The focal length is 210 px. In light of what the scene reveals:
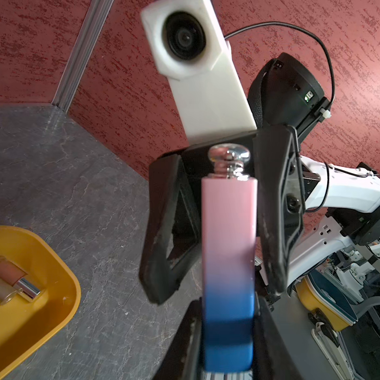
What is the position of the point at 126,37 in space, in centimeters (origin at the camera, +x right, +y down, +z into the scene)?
(-18.5, -43.6, 69.5)

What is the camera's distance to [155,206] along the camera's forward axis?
0.369ft

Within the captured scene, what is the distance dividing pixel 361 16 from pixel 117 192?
31.53 inches

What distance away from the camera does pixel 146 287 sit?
8.7 centimetres

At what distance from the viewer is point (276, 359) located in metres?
0.058

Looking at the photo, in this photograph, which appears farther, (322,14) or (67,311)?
(322,14)

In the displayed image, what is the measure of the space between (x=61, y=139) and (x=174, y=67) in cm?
64.2

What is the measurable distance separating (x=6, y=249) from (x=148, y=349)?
0.874 feet

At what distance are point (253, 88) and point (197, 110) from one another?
0.338ft

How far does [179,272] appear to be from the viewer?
10.7cm

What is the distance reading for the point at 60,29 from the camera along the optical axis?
0.649 metres

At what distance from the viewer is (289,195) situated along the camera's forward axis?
0.127 metres

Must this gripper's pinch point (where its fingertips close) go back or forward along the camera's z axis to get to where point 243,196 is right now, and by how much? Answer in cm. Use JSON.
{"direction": "back", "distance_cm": 2.1}

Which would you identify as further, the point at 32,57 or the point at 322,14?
the point at 32,57

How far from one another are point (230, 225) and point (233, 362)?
0.047m

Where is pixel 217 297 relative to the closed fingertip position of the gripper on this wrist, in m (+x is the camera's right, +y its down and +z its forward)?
(-0.007, -0.014, -0.018)

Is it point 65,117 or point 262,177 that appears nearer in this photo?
point 262,177

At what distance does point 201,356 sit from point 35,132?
70.1 cm

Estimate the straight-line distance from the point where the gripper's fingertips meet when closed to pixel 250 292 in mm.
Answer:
25

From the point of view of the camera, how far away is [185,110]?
0.449 feet

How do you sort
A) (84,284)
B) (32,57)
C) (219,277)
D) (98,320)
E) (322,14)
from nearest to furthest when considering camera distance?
(219,277), (98,320), (84,284), (322,14), (32,57)

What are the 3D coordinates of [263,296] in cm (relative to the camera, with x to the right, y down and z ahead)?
(16.1, 21.4, 44.0)

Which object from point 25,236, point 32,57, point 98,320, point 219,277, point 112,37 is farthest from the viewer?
point 112,37

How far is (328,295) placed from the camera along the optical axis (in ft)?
2.529

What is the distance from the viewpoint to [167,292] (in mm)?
94

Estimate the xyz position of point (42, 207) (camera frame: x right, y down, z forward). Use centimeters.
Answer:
(-28.5, 3.2, 48.4)

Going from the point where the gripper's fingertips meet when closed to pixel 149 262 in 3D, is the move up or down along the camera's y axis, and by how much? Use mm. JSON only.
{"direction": "up", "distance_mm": 23}
